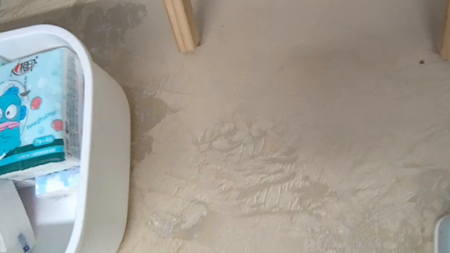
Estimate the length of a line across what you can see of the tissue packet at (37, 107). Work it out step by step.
Actual size: about 7.7 cm
Edge pixels: (34, 176), (40, 53)
Apparent size = sqrt((40 - 34)^2 + (176 - 53)^2) = 123 px
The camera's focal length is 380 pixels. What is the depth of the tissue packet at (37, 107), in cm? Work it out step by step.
Distance from the camera = focal length * actual size / apparent size = 380 * 7.7 / 123 = 23.8 cm
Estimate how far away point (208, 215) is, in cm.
25.9
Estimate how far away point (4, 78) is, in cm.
26.1
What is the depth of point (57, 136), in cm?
24.1
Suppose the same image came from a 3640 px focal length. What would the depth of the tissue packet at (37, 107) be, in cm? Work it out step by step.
Distance from the camera = focal length * actual size / apparent size = 3640 * 7.7 / 123 = 227.9 cm
